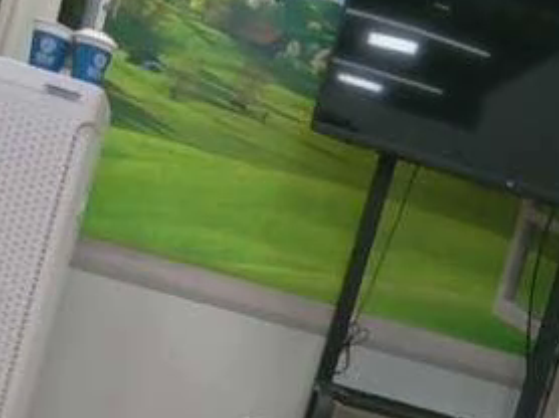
<question>How much distance lies between the surface at (509, 167) and the surface at (85, 410), point to point? Tell me briefly.</question>
<answer>118 cm</answer>
<question>How much is the distance from the surface at (451, 1) to the surface at (336, 218)? Answer in a sentence.</question>
<answer>I get 58 cm.</answer>
<question>The surface at (324, 19) is how far from the camera? Tell me briefly.</question>
<answer>Close to 209 cm.</answer>
<question>Report the depth value at the surface at (53, 332). Tell me briefly.</question>
<answer>Roughly 195 cm from the viewpoint.</answer>
<question>dist the surface at (324, 19) to the surface at (515, 89)? Tell me briefly.</question>
<answer>~52 cm</answer>
